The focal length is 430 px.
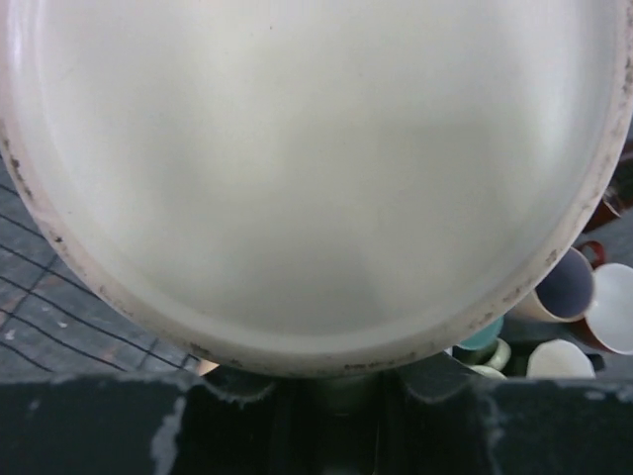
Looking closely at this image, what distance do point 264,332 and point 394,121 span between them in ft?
0.15

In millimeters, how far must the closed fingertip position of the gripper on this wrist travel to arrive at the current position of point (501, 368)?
386

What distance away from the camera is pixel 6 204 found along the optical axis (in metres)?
0.48

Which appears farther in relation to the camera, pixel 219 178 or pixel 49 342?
pixel 49 342

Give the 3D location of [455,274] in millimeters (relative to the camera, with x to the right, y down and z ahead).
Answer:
(26, 7, 78)

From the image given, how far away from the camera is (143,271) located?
8.0 cm

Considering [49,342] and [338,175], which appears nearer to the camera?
[338,175]

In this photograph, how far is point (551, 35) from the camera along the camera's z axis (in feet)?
0.25

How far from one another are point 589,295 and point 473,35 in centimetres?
47.5

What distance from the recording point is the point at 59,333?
0.46 metres

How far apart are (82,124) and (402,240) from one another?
0.206 ft

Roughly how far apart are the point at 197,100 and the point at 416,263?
0.170 feet

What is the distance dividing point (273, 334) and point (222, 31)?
0.06 m

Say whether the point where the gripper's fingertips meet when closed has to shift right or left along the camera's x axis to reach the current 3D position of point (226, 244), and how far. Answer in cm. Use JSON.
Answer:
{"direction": "left", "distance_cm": 2.6}

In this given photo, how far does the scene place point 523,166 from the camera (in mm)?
78

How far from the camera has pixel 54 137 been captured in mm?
80

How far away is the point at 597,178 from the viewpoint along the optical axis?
74 millimetres

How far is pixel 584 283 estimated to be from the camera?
46.0 cm

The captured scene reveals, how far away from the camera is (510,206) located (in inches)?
3.07

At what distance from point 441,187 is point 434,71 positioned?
2.2 centimetres

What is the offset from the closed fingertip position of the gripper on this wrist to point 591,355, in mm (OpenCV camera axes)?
(342, 132, 367)

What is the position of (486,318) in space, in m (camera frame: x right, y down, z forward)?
(0.031, 0.015, 0.075)

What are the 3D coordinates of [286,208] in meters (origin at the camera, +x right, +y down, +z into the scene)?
(-0.006, -0.006, 0.082)

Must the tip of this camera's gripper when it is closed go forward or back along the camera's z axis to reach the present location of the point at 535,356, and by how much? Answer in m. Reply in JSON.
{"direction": "forward", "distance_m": 0.280}
